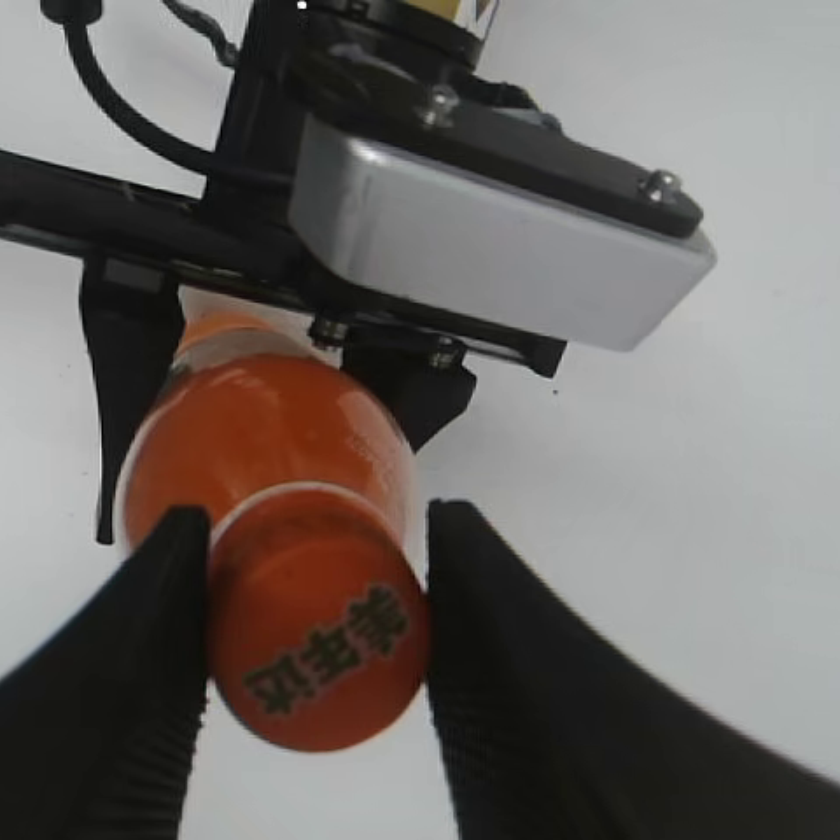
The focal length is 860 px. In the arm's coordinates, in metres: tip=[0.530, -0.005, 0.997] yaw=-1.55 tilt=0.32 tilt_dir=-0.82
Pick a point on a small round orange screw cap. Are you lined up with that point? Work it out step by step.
Small round orange screw cap: at (321, 653)
Going straight down, the gripper lands at: (321, 568)
Error right in the picture ≈ -0.005 m
Error up in the picture ≈ -0.002 m
Picture right, in the arm's axes = (cos(yaw), sin(yaw)) = (cos(-1.55), sin(-1.55)) = (0.021, -1.000)
Picture up, in the arm's axes = (-sin(yaw), cos(yaw)) = (1.000, 0.021)
Move = error right * picture right + error up * picture up = -0.005 * (0.021, -1.000) + (-0.002) * (1.000, 0.021) = (-0.002, 0.005) m
Target = tip + move = (0.530, -0.005) + (-0.002, 0.005) = (0.528, 0.000) m
Distance to move = sqrt((-0.002)^2 + 0.005^2) = 0.005 m
Lined up (within 0.02 m)? 0.005 < 0.02, so yes
